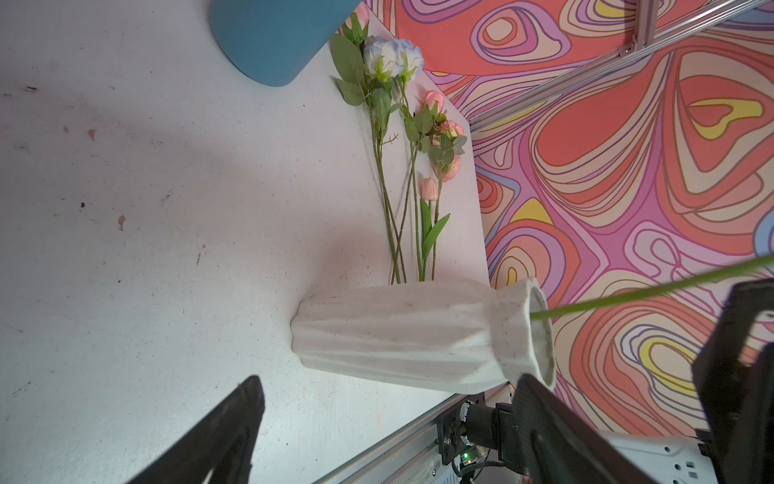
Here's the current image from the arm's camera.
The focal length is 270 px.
If the camera's axes are x right, y down, z forward, what are the coordinates of the pink rose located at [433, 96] relative to the camera, in mm? (107, -310, 634)
